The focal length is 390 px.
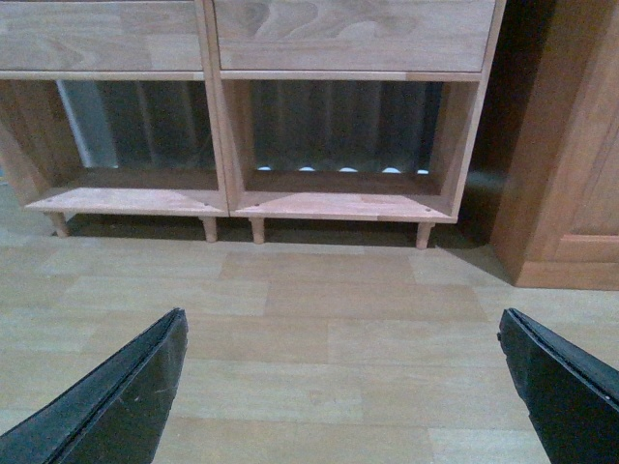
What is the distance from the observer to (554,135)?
796 millimetres

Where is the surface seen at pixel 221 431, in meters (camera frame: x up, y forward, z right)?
(-0.319, 0.624, -0.145)

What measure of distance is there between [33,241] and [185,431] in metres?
0.81

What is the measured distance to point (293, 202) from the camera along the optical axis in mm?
1093

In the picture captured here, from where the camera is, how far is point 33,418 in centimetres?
6.3

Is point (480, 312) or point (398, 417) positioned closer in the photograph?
point (398, 417)

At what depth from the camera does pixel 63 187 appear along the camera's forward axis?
1164 millimetres

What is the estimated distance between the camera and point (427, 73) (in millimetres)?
838

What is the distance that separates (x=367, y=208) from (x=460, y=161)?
26.6 centimetres

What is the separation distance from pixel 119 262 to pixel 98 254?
0.08m

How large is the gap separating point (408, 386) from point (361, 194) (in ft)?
1.90

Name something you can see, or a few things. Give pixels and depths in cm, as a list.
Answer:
- shelf [233, 203]: 105.7 cm
- darker wooden cabinet [571, 193]: 82.0 cm

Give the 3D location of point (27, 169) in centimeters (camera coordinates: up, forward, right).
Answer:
(18.5, 105.5, -78.1)

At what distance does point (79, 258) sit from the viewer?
3.365ft

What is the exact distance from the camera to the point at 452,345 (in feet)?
2.57

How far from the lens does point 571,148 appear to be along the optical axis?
2.528ft

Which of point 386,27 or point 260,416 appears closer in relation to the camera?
point 260,416

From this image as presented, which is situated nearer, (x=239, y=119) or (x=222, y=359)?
(x=222, y=359)
